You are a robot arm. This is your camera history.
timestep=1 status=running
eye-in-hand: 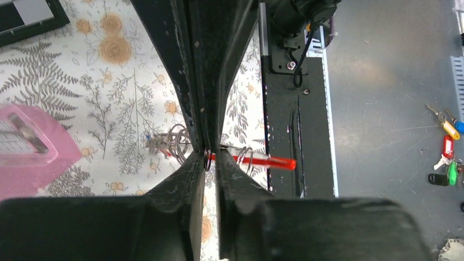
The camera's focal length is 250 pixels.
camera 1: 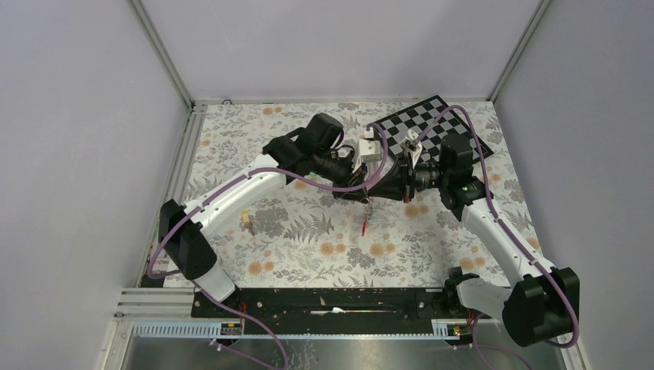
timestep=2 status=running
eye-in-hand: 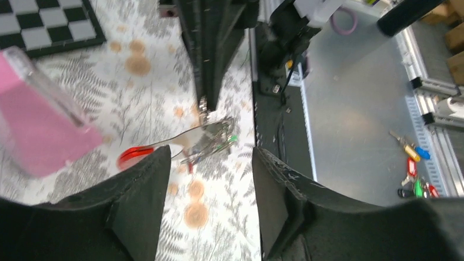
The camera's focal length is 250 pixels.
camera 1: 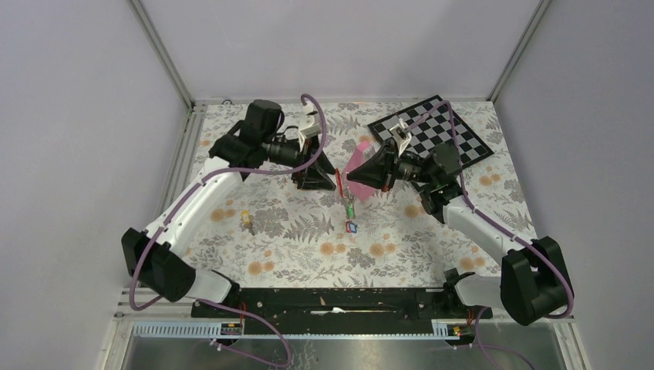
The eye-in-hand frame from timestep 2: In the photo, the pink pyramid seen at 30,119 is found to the left of the gripper.
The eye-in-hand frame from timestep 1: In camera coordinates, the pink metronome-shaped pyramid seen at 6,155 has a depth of 22 centimetres.
